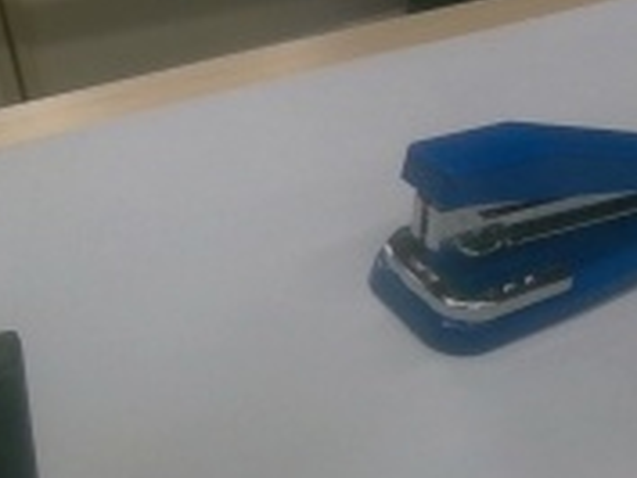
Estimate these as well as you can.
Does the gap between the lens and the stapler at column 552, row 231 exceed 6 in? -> yes
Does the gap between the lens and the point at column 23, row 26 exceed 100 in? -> no
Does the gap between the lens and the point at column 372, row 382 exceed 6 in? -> yes
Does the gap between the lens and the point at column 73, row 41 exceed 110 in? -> no
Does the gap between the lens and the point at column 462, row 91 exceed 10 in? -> yes
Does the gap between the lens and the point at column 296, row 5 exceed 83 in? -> no
